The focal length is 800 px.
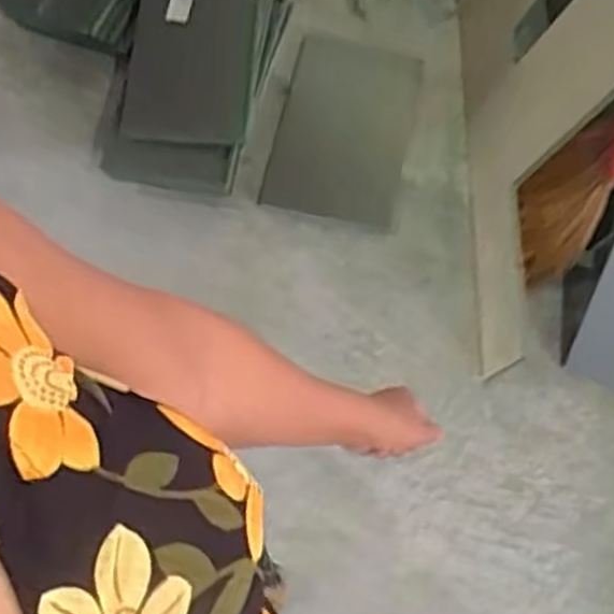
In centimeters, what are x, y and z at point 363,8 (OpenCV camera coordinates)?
(11.7, -57.4, 164.5)

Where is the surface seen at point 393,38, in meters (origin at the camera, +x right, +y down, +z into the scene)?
(0.172, -0.515, 1.625)

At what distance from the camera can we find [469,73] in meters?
1.587

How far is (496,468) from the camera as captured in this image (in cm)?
133.3

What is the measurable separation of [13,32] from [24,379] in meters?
1.441

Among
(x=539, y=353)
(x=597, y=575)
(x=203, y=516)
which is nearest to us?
(x=203, y=516)

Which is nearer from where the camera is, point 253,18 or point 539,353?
point 539,353

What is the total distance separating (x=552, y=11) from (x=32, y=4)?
912 mm

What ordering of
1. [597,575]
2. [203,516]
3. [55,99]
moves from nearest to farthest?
[203,516], [597,575], [55,99]

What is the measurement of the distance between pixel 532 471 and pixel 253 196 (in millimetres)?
718

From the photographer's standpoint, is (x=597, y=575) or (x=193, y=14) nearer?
(x=597, y=575)

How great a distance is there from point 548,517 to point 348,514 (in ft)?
1.125

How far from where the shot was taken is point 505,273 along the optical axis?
1.456 meters

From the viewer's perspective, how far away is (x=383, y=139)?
1568 millimetres

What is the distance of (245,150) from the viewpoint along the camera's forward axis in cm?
153.6

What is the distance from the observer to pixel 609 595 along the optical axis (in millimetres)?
1242

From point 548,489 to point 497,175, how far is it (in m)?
0.590

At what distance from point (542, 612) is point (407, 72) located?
1.035 m

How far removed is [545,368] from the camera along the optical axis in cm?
139.1

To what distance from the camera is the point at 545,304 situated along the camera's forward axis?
1.424 metres

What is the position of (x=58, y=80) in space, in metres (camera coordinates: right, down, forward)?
(-0.430, -0.391, 1.544)

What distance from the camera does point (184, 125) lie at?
4.875 feet
